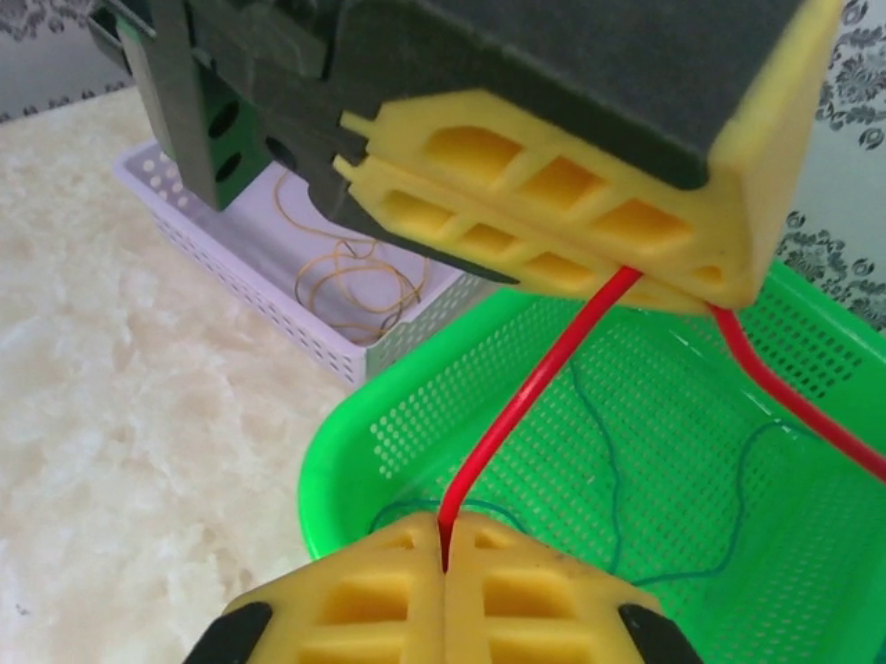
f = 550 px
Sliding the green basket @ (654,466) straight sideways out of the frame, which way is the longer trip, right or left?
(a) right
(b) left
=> (b)
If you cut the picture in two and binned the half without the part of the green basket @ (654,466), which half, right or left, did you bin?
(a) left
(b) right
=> (a)
